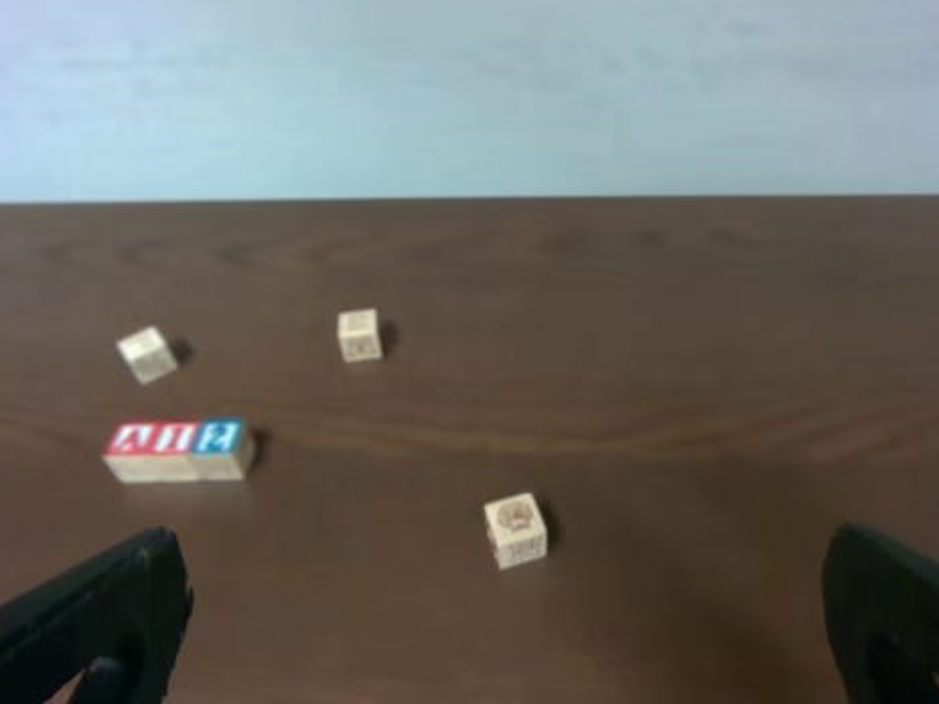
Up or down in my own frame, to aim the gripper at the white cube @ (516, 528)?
down
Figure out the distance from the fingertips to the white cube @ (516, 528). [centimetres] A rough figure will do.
31 cm
